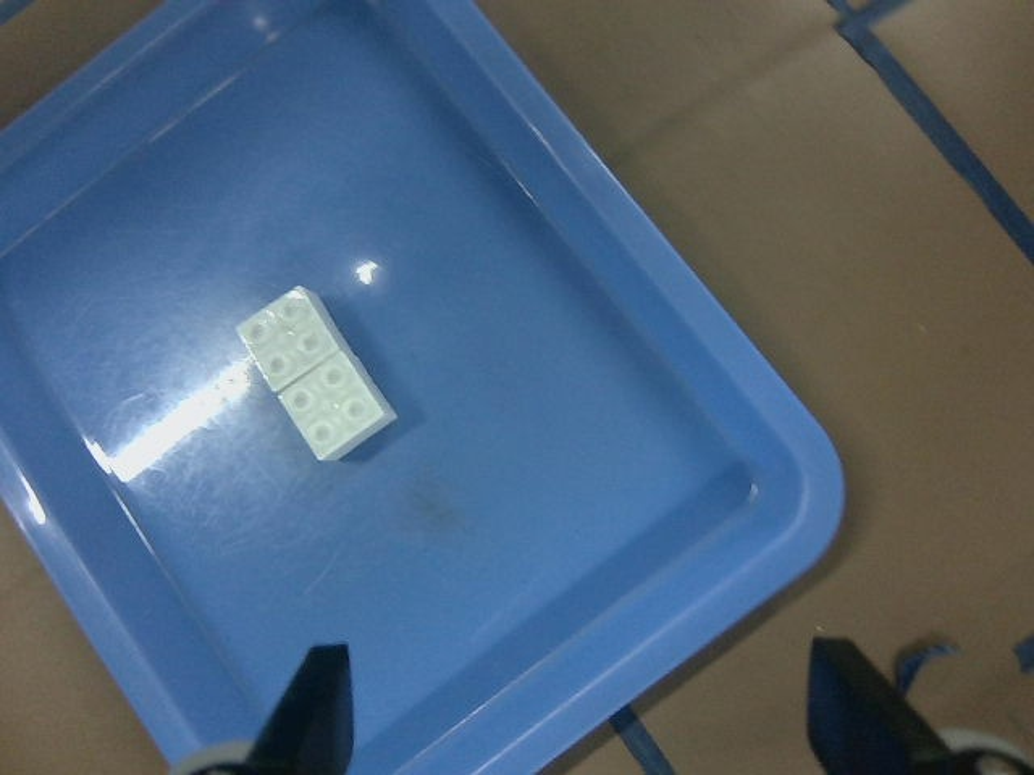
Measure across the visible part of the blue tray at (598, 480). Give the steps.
Actual size ≈ 32.8 cm
Edge pixels: (89, 68), (595, 724)
Apparent size = √((595 − 89)² + (724 − 68)²) = 828 px
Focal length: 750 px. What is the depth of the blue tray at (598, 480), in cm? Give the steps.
Depth = focal length × actual size / apparent size = 750 × 32.8 / 828 = 29.7 cm
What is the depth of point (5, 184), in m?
0.32
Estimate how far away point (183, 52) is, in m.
0.32
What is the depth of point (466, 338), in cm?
31.2
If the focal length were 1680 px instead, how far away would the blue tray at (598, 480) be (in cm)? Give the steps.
Depth = focal length × actual size / apparent size = 1680 × 32.8 / 828 = 66.6 cm
